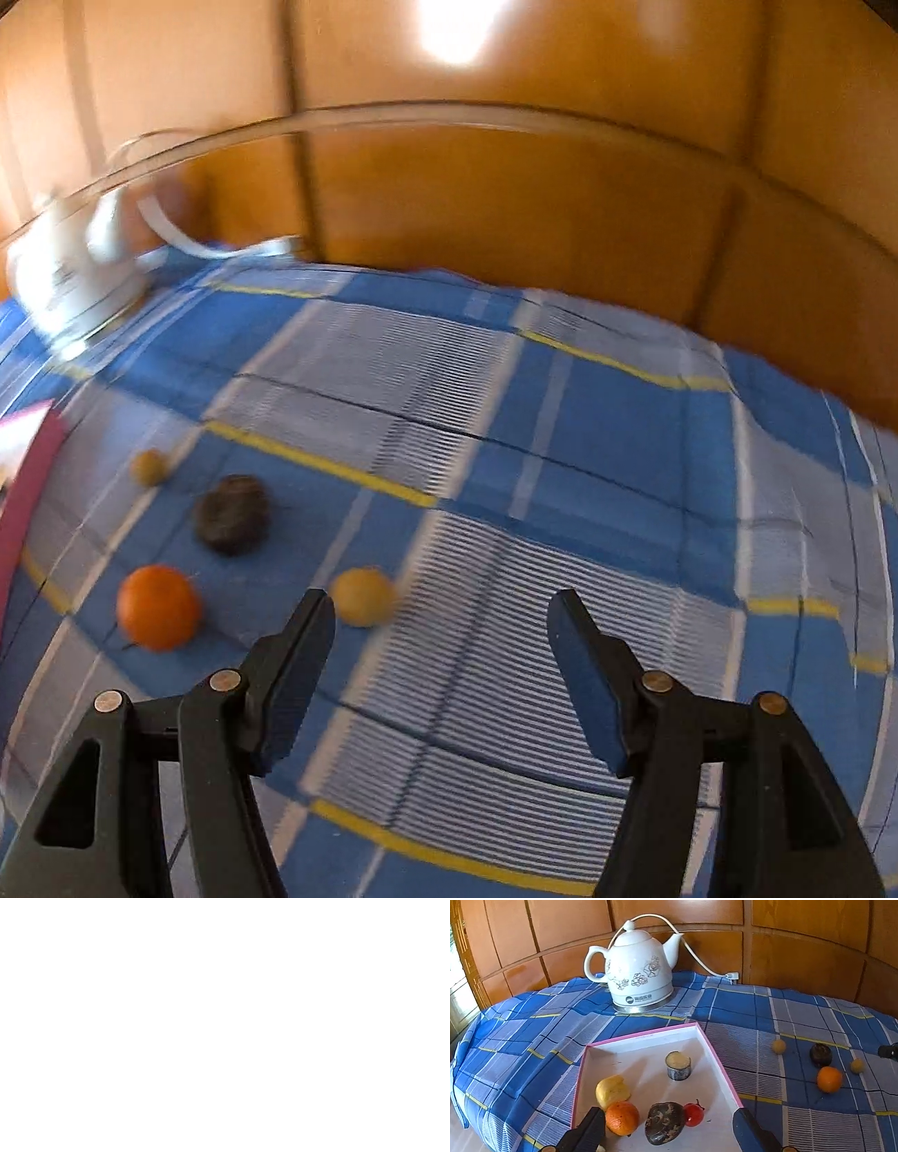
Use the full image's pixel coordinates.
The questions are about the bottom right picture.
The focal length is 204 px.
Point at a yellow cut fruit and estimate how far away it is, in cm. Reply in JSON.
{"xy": [613, 1089], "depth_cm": 24.2}
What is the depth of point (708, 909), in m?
0.415
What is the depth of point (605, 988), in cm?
54.8
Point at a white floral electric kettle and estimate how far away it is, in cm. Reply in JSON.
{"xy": [635, 973], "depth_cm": 37.8}
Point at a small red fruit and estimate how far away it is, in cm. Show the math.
Position in the image: (693, 1115)
Edge pixels: (693, 1103), (695, 1126)
Apparent size = √((695 − 693)² + (1126 − 1103)²) = 23 px
True size ≈ 2.5 cm
Distance from the camera = focal length × true size ÷ apparent size = 204 × 2.5 ÷ 23 = 22.2 cm
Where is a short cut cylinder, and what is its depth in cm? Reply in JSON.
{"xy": [677, 1065], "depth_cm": 26.2}
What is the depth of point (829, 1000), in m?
0.410
